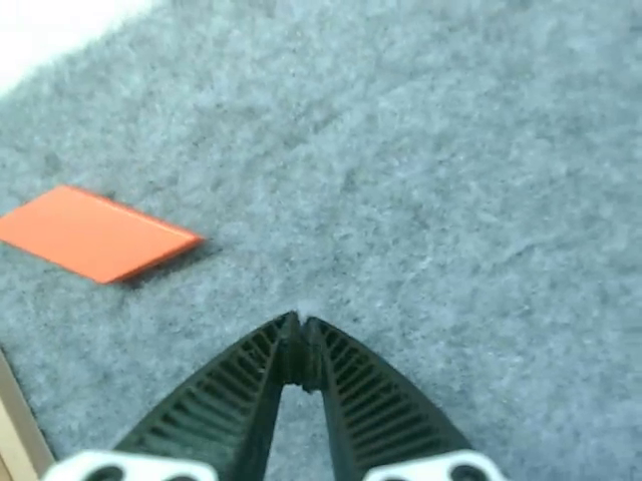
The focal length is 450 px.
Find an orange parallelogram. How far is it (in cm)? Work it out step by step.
Location: (95, 231)
Opposite edges: (83, 276), (113, 200)
Span in the image = √((113 − 83)² + (276 − 200)²) = 82 px
Actual span ≈ 2.6 cm
Distance = focal length × actual span ÷ span in the image = 450 × 2.6 ÷ 82 = 14.3 cm
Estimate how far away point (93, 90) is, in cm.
15.3
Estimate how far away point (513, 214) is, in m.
0.136
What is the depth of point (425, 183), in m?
0.139
